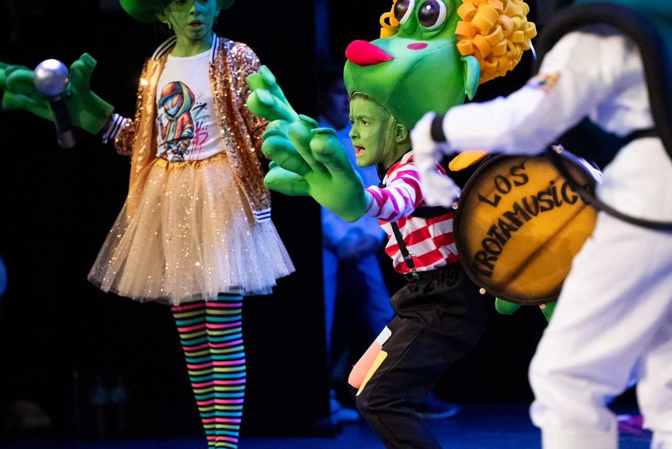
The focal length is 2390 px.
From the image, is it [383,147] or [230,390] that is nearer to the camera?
[383,147]

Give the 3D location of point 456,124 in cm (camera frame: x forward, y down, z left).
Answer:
(417, -17, -21)

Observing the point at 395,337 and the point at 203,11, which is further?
the point at 203,11

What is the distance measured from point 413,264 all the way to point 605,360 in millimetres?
2355

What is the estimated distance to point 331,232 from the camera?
11.4m

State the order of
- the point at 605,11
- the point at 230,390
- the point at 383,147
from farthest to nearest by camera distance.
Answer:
the point at 230,390 → the point at 383,147 → the point at 605,11

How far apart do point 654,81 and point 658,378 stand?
0.55m

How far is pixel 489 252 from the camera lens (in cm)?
602

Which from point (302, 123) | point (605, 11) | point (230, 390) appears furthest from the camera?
point (230, 390)

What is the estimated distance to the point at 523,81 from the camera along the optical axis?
1139 centimetres

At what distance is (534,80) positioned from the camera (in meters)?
4.16

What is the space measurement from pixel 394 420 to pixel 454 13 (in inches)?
45.9

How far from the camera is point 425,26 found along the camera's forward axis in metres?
6.57

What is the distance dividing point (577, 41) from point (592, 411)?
64cm

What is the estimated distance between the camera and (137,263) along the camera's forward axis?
7.73m

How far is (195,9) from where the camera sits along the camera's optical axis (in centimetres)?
772

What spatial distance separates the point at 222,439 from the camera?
7679 millimetres

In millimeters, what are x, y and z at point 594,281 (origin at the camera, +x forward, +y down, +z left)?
(4105, 98, -445)

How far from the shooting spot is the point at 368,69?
6.45 metres

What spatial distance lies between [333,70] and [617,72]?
301 inches

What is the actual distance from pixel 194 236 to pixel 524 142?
3.63 metres

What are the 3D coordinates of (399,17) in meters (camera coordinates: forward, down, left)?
(6.70, -0.58, -0.18)

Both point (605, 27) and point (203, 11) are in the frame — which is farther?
point (203, 11)
